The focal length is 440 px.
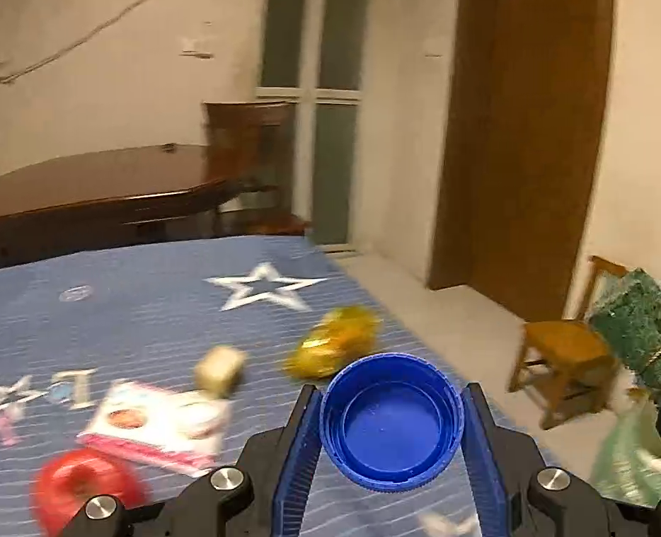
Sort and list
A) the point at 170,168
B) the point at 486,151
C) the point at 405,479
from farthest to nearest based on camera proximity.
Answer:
1. the point at 486,151
2. the point at 170,168
3. the point at 405,479

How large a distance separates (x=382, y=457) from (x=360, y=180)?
305.4 cm

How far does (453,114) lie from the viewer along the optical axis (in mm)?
2286

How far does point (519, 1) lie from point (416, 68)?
0.834 m

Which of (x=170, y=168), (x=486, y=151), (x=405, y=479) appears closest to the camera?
(x=405, y=479)

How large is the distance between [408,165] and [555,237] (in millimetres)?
1146

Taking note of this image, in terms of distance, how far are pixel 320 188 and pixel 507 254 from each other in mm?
1371

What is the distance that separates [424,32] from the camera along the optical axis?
2397 millimetres

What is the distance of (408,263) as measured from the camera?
9.552 ft

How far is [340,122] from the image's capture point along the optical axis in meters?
2.900

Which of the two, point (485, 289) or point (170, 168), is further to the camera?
point (485, 289)

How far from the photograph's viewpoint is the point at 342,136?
2.953m

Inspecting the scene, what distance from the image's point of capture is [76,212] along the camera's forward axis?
1119 millimetres

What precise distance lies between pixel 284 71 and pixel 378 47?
2.250 feet

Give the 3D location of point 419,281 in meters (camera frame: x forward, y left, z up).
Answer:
(2.793, -0.579, -0.087)

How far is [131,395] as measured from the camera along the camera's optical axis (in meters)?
0.393

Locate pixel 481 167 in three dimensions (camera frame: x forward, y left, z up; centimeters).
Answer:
(240.7, -88.1, 60.7)

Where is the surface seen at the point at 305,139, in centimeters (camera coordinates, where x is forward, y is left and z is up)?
(282.6, 18.2, 86.7)

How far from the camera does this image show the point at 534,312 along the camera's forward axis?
84.49 inches

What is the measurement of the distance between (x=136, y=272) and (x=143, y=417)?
375 millimetres

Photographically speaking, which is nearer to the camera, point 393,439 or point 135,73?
point 393,439

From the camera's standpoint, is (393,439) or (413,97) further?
(413,97)

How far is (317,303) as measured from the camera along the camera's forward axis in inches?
24.05
